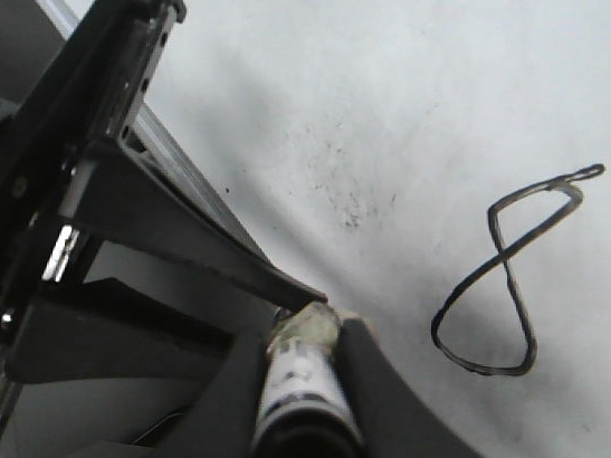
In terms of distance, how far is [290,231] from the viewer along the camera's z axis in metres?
0.263

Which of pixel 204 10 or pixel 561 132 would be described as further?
pixel 204 10

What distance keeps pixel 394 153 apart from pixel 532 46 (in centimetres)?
6.1

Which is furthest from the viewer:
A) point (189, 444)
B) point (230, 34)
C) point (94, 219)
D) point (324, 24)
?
point (230, 34)

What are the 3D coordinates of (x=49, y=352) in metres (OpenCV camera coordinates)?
(-0.063, 0.030, 0.134)

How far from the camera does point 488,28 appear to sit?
181 mm

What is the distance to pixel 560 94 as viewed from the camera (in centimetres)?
17.1

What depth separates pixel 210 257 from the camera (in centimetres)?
13.9

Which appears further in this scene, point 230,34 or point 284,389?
point 230,34

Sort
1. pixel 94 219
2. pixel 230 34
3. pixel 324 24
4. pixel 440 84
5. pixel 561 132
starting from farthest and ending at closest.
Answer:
pixel 230 34
pixel 324 24
pixel 440 84
pixel 561 132
pixel 94 219

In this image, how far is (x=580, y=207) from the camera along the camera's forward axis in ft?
0.572

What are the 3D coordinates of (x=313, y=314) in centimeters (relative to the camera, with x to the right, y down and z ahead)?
(0.2, 1.9, 12.0)

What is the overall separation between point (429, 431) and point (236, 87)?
22.3 cm

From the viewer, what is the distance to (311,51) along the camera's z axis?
9.15 inches

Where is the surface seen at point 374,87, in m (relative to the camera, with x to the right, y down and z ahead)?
(0.027, -0.056, 0.215)

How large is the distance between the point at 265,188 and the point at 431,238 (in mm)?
92

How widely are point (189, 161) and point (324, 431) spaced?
0.833 feet

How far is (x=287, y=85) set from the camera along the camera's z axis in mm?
245

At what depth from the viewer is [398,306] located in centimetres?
22.9

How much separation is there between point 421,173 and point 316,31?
76 mm

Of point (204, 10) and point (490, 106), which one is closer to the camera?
point (490, 106)

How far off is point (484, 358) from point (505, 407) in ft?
0.062

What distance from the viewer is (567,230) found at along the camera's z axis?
0.178 meters
